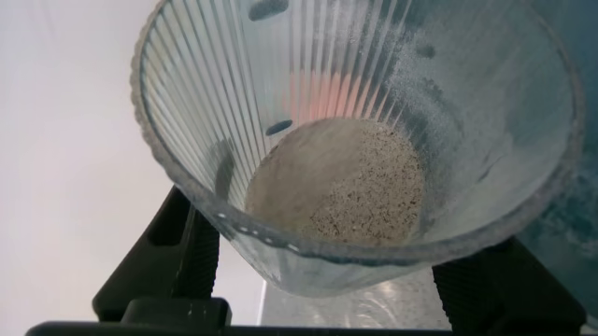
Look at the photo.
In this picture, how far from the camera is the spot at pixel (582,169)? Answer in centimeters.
16 centimetres
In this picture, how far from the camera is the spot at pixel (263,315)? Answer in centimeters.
59 centimetres
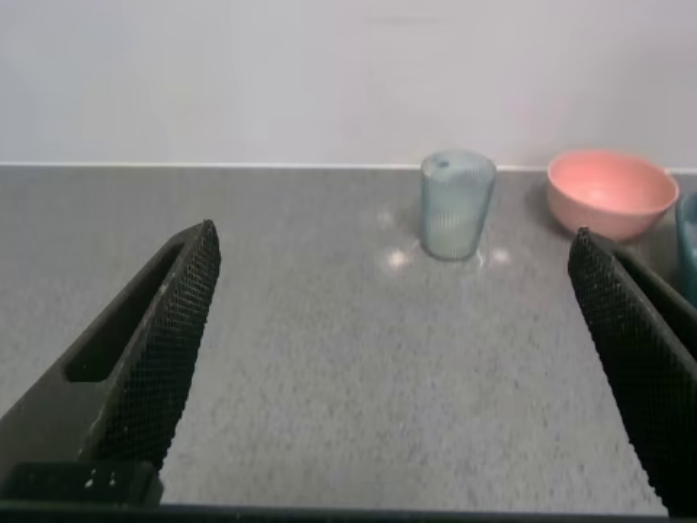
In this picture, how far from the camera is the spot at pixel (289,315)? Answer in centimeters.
51 centimetres
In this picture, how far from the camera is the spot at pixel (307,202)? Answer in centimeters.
68 centimetres
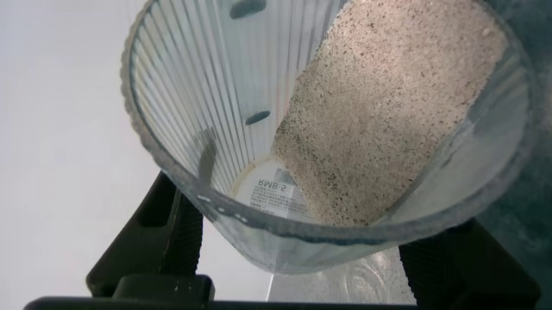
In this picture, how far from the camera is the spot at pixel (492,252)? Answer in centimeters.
7 centimetres
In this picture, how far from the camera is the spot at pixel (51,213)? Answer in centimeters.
40 centimetres
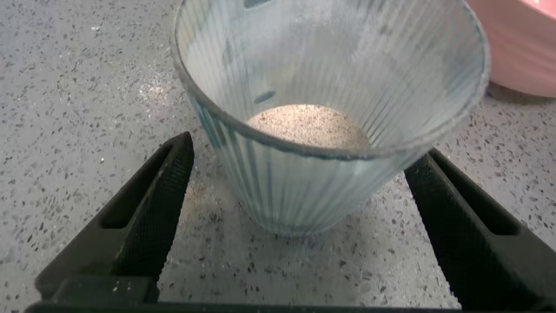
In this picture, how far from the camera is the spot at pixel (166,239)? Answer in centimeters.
9 centimetres
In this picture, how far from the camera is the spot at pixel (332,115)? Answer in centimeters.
19 centimetres
